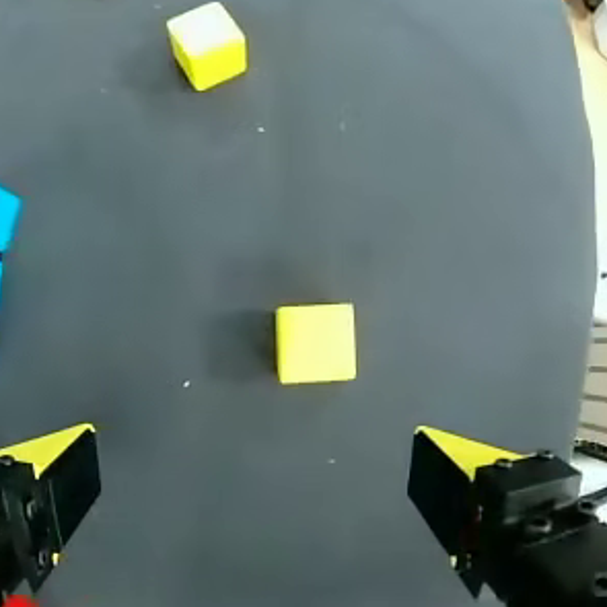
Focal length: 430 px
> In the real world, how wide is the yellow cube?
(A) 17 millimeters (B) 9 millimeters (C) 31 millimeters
(C)
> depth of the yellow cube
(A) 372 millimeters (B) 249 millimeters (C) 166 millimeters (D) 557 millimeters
(C)
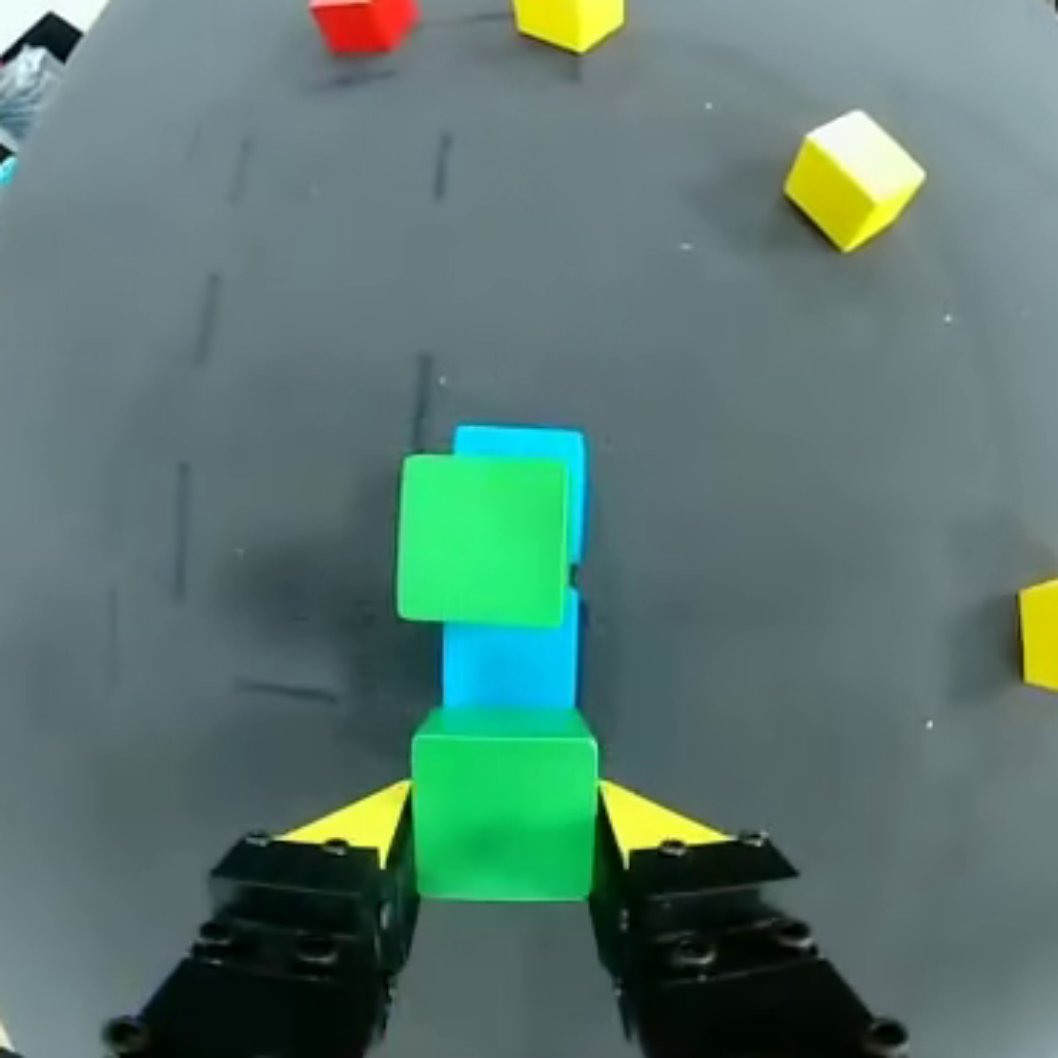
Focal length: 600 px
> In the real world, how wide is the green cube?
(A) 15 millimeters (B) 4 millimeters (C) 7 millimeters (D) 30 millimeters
(D)
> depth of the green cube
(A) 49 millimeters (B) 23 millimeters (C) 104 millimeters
(C)
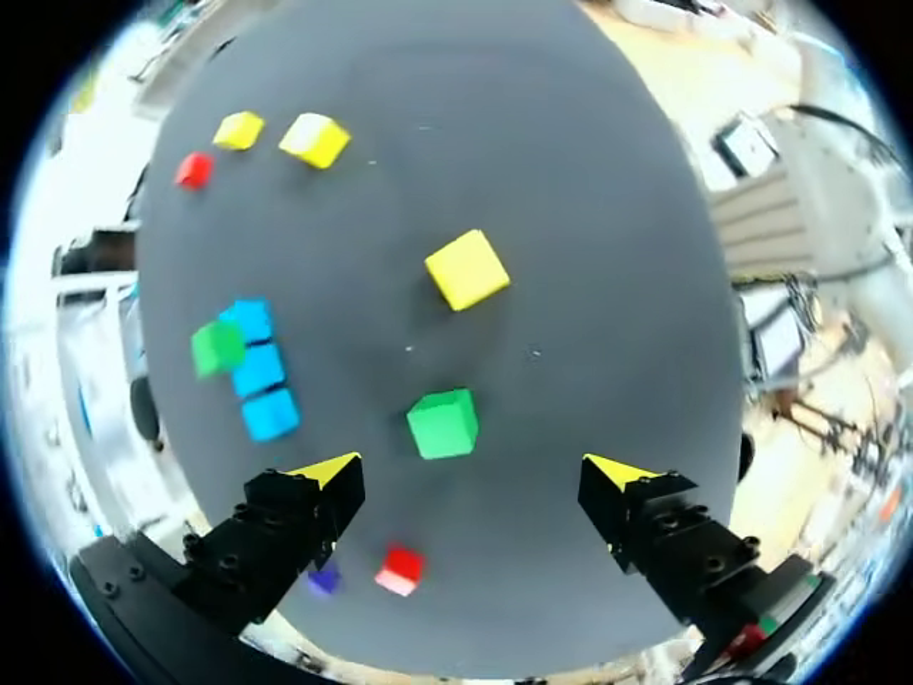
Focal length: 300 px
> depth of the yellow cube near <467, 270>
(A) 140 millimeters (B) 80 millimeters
(A)
